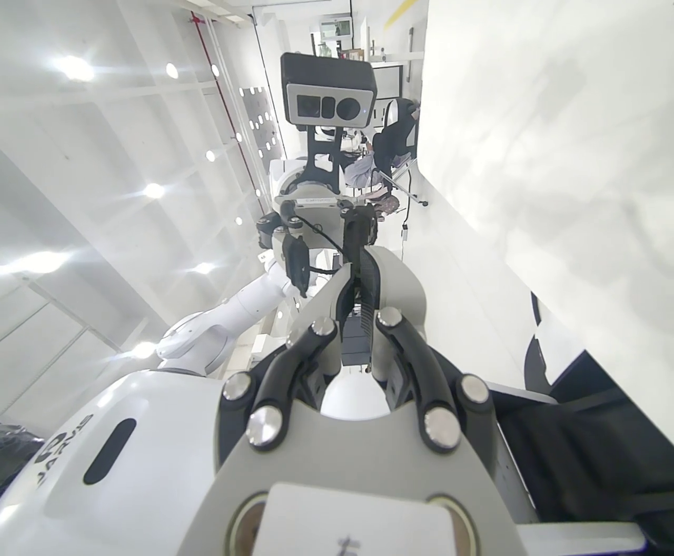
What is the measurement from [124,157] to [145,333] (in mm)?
3112

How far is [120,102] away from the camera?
3.997m

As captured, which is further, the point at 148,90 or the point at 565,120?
the point at 148,90

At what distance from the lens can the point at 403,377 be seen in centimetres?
7.7

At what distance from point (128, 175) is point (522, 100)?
5.802 m

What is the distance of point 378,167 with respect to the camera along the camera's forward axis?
8.073 feet

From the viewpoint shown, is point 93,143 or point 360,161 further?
point 93,143

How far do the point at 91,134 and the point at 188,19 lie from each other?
3.993m

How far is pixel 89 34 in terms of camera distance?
11.875 ft

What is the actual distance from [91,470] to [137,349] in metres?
5.454

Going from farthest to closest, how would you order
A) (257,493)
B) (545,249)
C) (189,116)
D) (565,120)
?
(189,116), (545,249), (565,120), (257,493)

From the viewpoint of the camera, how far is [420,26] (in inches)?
89.42

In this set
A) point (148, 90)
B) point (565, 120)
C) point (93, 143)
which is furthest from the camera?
point (148, 90)

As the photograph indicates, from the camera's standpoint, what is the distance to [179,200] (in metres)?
4.845

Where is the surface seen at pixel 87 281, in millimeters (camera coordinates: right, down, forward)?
(-4266, 339, 3701)

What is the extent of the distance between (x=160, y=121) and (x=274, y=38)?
10.677ft

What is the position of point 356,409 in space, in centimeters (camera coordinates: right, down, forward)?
(-0.2, 21.2, 33.0)

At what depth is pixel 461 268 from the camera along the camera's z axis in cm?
187.0

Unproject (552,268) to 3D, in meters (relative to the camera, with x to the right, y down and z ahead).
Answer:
(0.172, 0.007, 0.207)

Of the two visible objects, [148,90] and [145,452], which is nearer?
[145,452]

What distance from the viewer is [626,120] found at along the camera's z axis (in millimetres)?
143

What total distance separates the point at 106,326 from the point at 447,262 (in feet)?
17.530

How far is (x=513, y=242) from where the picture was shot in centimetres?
25.5
